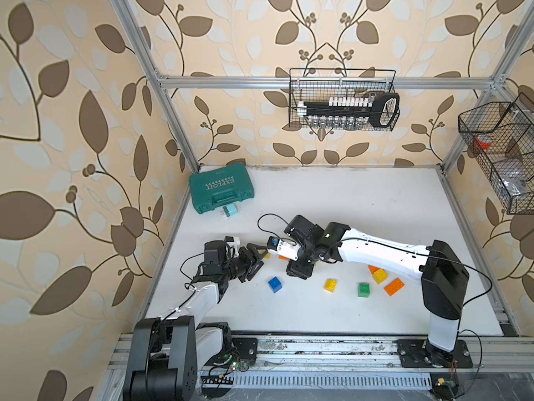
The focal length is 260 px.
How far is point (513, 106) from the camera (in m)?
0.830
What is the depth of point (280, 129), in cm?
110.7
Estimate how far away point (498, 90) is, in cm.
90.3
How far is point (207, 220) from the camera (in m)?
1.060
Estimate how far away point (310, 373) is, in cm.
72.5
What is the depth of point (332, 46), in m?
0.858
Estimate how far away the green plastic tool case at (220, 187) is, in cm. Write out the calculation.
True size ≈ 24.9 cm
Opposite edges: (190, 196), (249, 178)
Apparent size = sqrt((249 - 190)^2 + (196 - 178)^2) = 62 px
Depth = focal length * true size / apparent size = 260 * 24.9 / 62 = 104.4 cm
